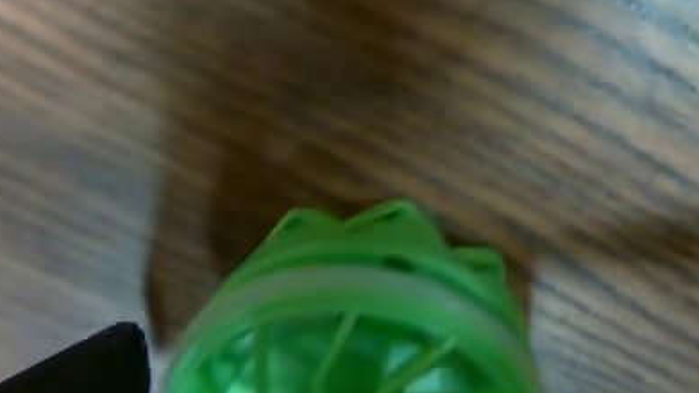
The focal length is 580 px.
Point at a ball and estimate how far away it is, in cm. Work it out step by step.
Location: (356, 343)
Edges: (185, 334), (526, 334)
Apparent span = 526 - 185 = 341 px
Real span ≈ 4.3 cm
Distance = focal length × real span / apparent span = 580 × 4.3 / 341 = 7.3 cm
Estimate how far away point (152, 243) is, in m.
0.09
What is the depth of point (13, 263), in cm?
9.6
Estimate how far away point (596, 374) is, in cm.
9.8
